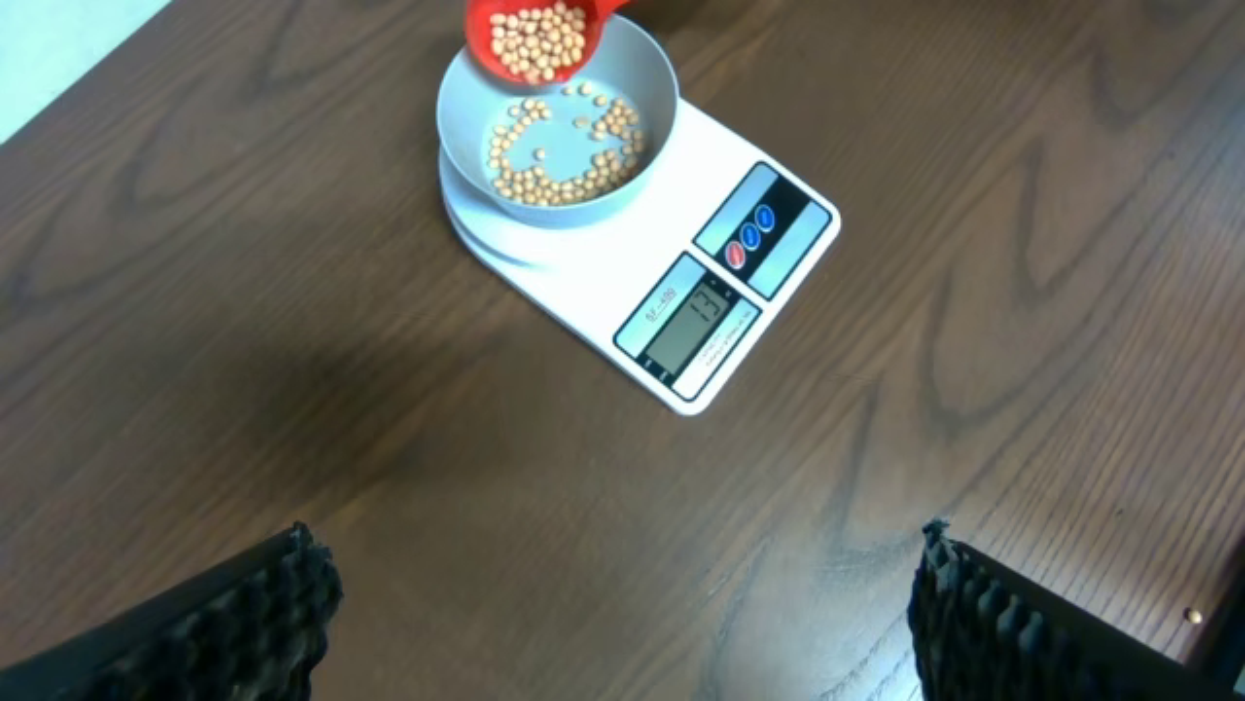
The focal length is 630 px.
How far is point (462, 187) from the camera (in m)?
0.340
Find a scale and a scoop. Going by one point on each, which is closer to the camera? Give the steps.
Scale: pixel (693, 293), depth: about 34.7 cm
Scoop: pixel (535, 36), depth: about 31.5 cm
Compare the depths: 31.5 < 34.7
Closer to the camera: scoop
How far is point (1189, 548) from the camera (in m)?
0.321
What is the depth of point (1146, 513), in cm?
32.6
